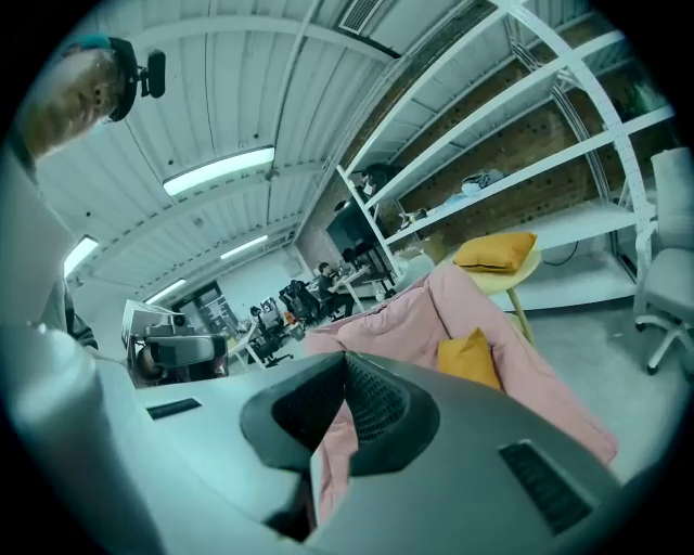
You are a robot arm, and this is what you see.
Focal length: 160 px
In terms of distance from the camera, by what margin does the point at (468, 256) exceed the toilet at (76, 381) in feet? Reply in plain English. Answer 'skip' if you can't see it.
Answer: skip
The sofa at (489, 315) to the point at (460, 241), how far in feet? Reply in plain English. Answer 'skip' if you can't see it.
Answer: ~5.3ft
